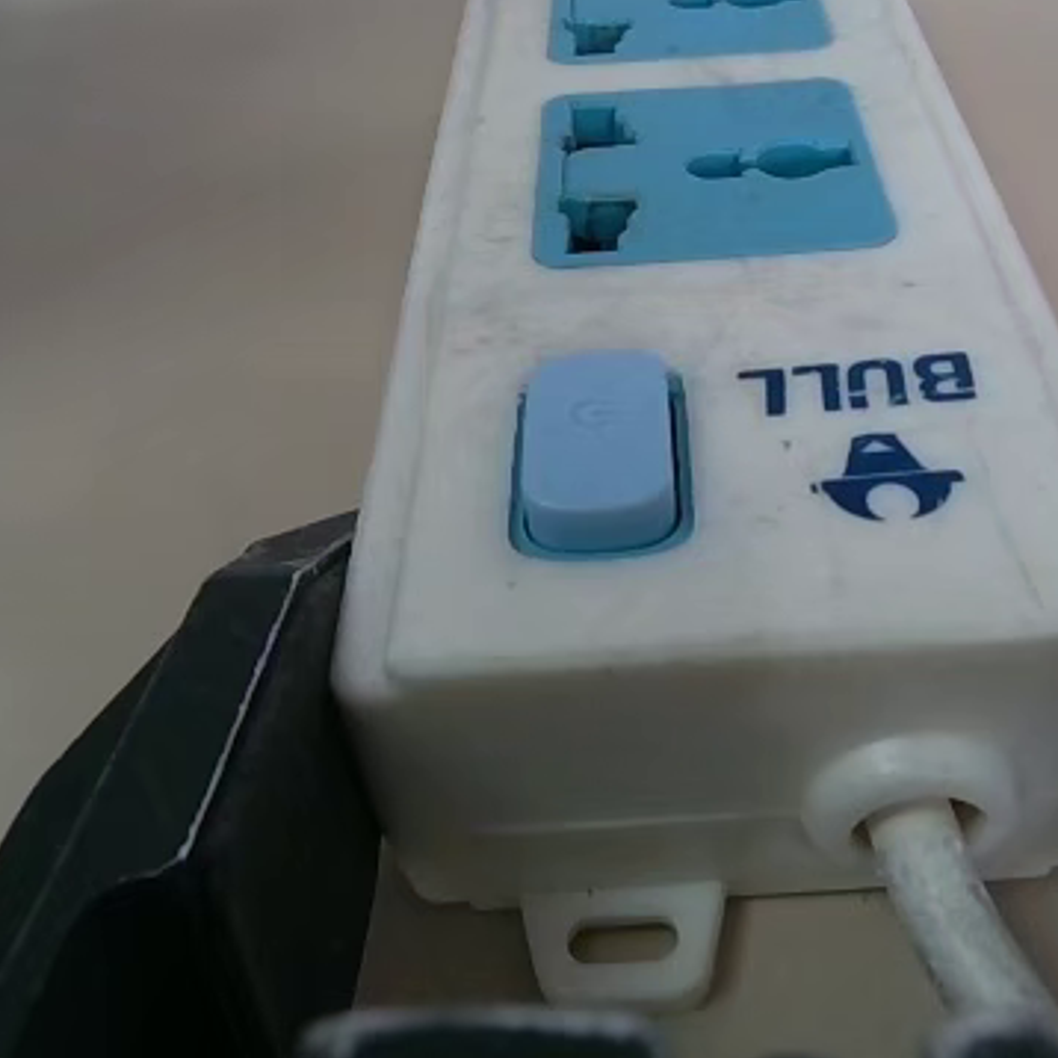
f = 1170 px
Thinking about their actual sizes, which is smaller, the small blue switch located at x=595, y=486 or the white charger located at x=760, y=574?
The small blue switch.
Seen from the wrist camera, is moving the white charger located at x=760, y=574 toward the small blue switch located at x=595, y=486 a move to the right or to the left?
Left.
